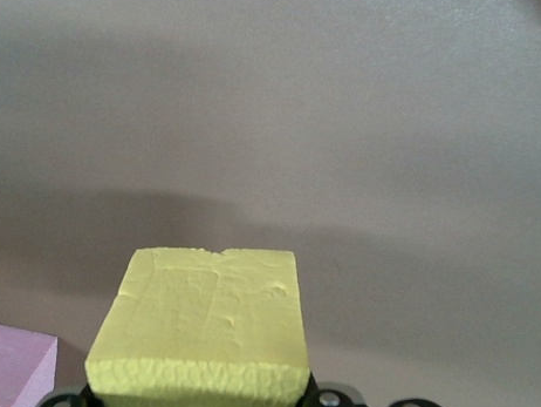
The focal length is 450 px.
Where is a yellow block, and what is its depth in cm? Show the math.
Location: (197, 364)
Endpoints: (87, 359), (307, 359)
Apparent span = 307 - 87 = 220 px
Actual span ≈ 5.5 cm
Depth = focal length · actual span / apparent span = 450 · 5.5 / 220 = 11.2 cm
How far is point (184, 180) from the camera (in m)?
0.243
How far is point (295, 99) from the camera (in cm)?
22.6
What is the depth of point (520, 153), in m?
0.231
